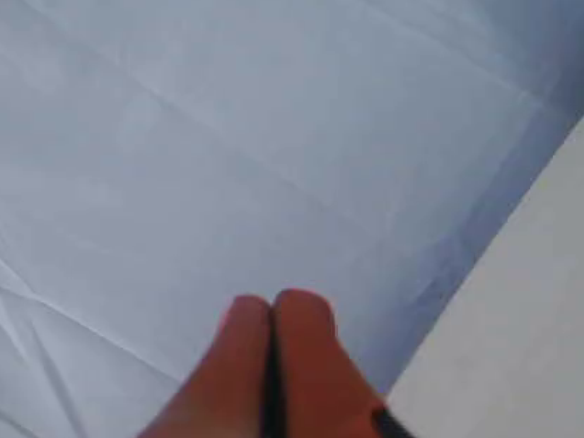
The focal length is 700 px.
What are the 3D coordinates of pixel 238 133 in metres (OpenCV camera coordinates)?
(-0.055, -0.088, 0.713)

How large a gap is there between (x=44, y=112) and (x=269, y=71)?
0.758ft

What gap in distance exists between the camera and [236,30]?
0.69 m

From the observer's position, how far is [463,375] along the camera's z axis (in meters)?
0.60

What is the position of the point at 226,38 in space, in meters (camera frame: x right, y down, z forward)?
(-0.066, -0.182, 0.691)

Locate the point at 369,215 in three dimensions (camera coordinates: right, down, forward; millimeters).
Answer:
(82, -4, 742)

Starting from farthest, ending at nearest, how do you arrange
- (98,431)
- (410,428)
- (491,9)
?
1. (98,431)
2. (491,9)
3. (410,428)

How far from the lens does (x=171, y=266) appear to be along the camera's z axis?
2.428 feet

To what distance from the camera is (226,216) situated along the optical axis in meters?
0.73

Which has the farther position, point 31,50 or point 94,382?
point 94,382

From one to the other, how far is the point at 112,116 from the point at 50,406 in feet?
1.05

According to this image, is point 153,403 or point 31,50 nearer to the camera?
point 31,50

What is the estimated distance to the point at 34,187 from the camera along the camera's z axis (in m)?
0.71

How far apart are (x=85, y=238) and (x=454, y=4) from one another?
0.45 meters

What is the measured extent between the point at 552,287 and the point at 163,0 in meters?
0.44

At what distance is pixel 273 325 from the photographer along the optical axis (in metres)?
0.10

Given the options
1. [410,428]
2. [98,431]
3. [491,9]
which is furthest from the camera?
[98,431]

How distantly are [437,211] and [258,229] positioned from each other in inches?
7.55

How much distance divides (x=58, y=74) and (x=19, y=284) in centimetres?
22.5

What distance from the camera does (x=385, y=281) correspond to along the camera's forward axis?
759 mm

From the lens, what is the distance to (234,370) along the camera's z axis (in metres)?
0.09

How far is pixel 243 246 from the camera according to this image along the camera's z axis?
740 millimetres
